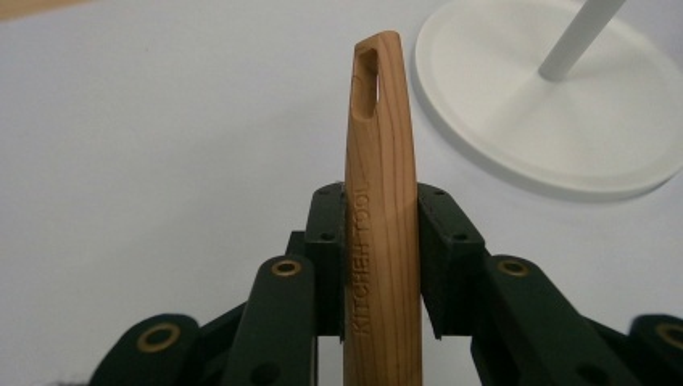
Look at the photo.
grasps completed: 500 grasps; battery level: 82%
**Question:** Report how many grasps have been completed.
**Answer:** 500 grasps have been completed.

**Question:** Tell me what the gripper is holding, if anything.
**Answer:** The gripper is holding a wooden handle.

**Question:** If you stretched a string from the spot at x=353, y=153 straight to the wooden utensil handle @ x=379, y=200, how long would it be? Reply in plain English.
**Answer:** The estimated distance from the wooden utensil handle @ x=379, y=200 to the spot at x=353, y=153 is 1.4 cm.

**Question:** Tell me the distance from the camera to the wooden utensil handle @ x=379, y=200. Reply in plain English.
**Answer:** The picture puts the wooden utensil handle @ x=379, y=200 at a depth of 8.7 cm.

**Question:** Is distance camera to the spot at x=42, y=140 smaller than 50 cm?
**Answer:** yes

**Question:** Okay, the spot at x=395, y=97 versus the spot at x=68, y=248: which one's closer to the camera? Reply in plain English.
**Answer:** Of the spot at x=395, y=97 and the spot at x=68, y=248, the lower depth value goes to the spot at x=395, y=97.

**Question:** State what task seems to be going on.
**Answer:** The gripper seems to be picking up or moving a wooden-handled kitchen tool.

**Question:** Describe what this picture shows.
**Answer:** A dark gripper holds an upright wooden handle with a hole near its end and lettering on its side, above a white surface with a round white base and pole at the upper right.

